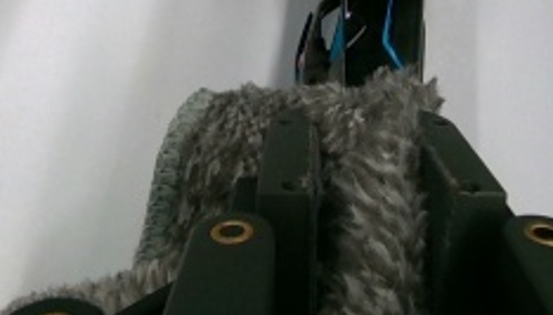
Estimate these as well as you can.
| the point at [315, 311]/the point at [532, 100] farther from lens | the point at [532, 100] |
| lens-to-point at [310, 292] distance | 8 cm |
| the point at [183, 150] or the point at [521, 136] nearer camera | the point at [183, 150] |
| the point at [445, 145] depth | 8 cm |
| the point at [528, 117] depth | 19 cm |
